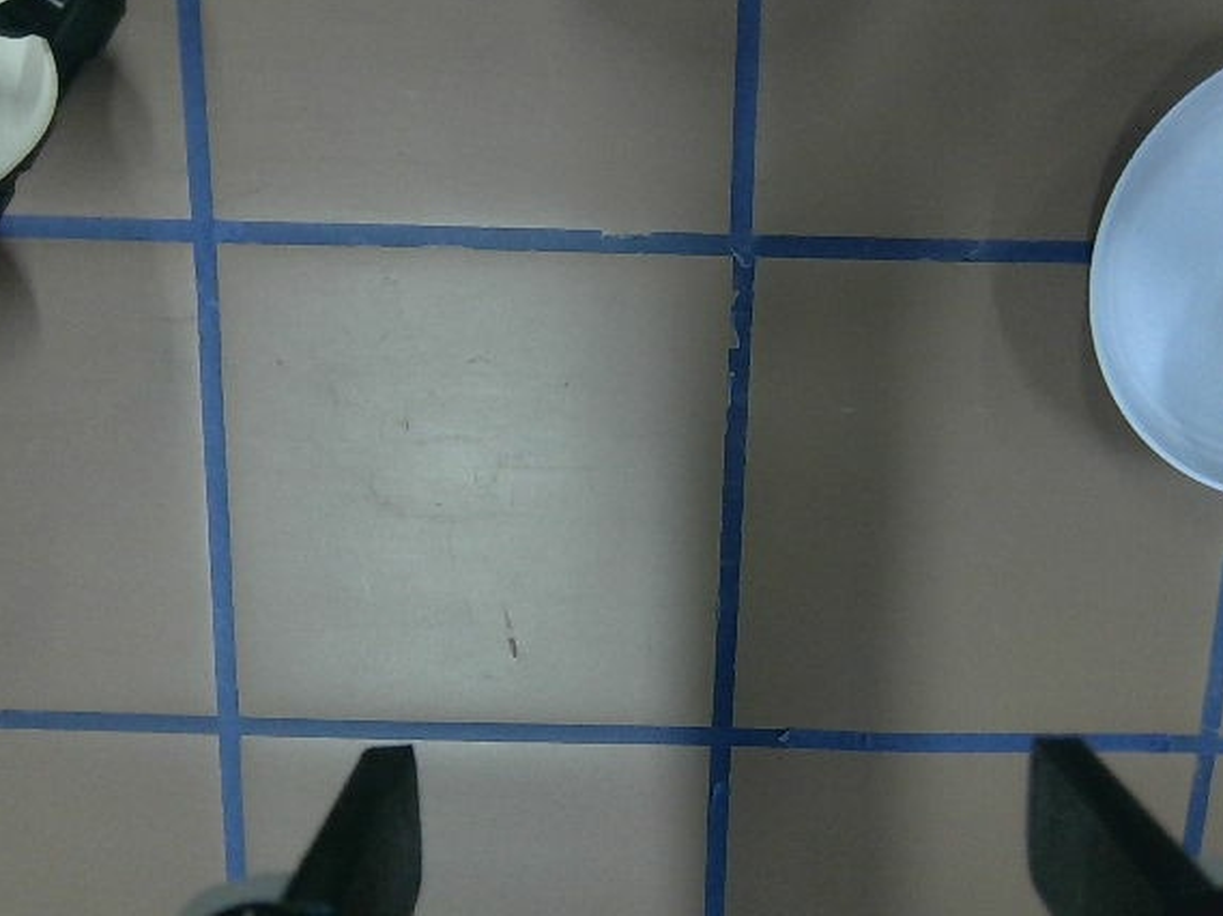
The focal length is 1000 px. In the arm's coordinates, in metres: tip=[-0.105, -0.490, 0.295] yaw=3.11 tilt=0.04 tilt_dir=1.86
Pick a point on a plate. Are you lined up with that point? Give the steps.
Plate: at (1193, 295)
Going straight down, the gripper lands at: (663, 431)
Error right in the picture: about 0.239 m
Error up in the picture: about 0.059 m
Picture right, in the arm's axes = (cos(yaw), sin(yaw)) = (cos(3.11), sin(3.11)) = (-1.000, 0.032)
Picture up, in the arm's axes = (-sin(yaw), cos(yaw)) = (-0.032, -1.000)
Move = error right * picture right + error up * picture up = 0.239 * (-1.000, 0.032) + 0.059 * (-0.032, -1.000) = (-0.241, -0.051) m
Target = tip + move = (-0.105, -0.490) + (-0.241, -0.051) = (-0.346, -0.541) m
Length of the move = sqrt((-0.241)^2 + (-0.051)^2) = 0.246 m
Lined up (within 0.02 m)? 0.246 >= 0.02, so no
